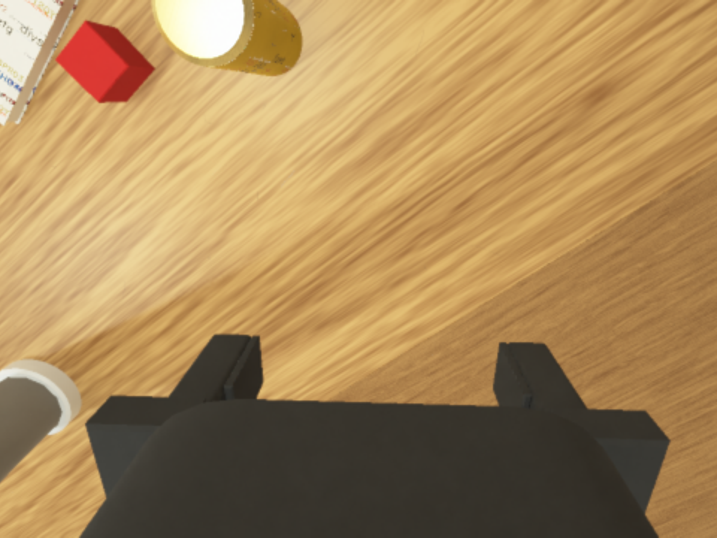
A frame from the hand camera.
<question>Relative to the camera, is the cube at pixel <105, 63> nearer than the can at pixel <232, 33>?</question>
<answer>No.</answer>
<question>Where along the depth axis is the spot at <138, 235>, counting from the camera? No need to be exact.</question>
<answer>17 in.</answer>
<question>dist the spot at <138, 235> to the cube at pixel <105, 63>? No need to be exact.</question>
<answer>6 in.</answer>
